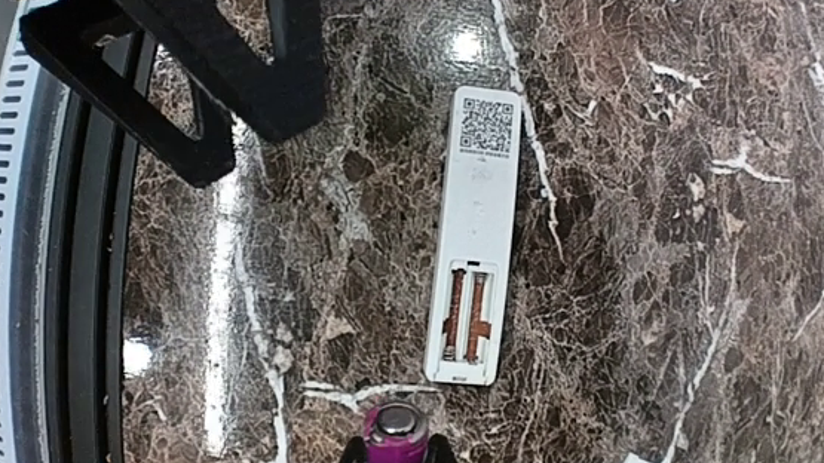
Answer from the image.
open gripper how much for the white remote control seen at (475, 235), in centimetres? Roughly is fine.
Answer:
About 4 centimetres, judging by the image.
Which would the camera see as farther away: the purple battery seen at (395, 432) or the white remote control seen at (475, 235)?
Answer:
Looks like the white remote control.
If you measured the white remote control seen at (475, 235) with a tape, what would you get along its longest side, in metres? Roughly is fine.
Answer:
Best guess, 0.15 metres.
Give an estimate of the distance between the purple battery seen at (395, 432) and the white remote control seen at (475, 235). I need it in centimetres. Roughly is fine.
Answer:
My estimate is 18 centimetres.
